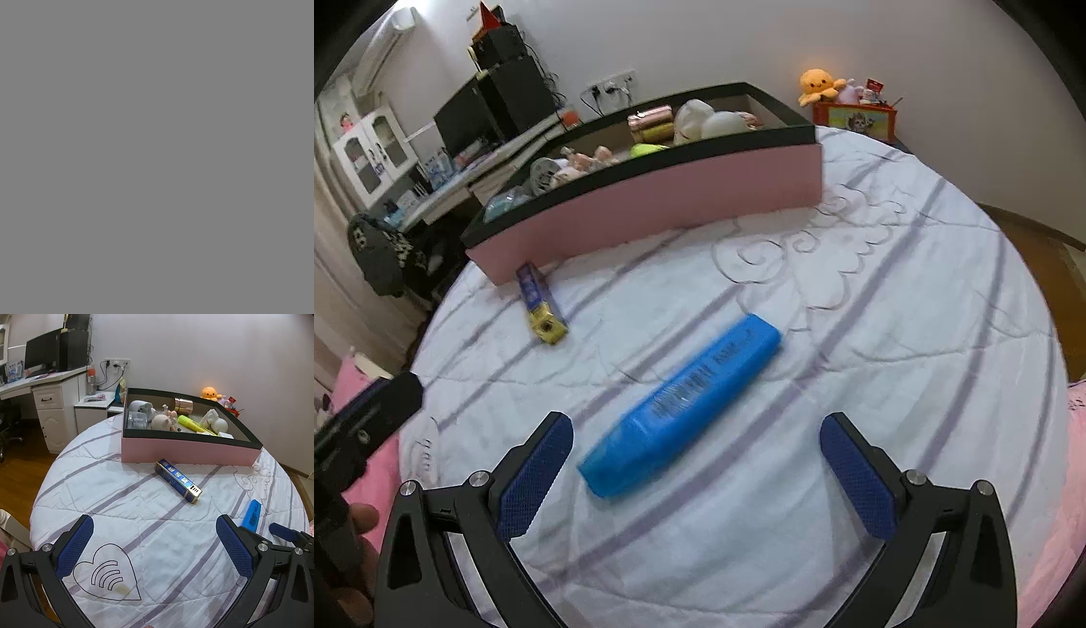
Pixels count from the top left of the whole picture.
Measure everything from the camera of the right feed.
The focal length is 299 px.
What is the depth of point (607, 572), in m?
0.086
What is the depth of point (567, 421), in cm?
10.8
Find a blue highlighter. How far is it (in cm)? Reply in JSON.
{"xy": [683, 403], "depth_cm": 11.1}
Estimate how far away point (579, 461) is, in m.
0.118
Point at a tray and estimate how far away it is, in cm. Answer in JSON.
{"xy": [652, 208], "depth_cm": 18.3}
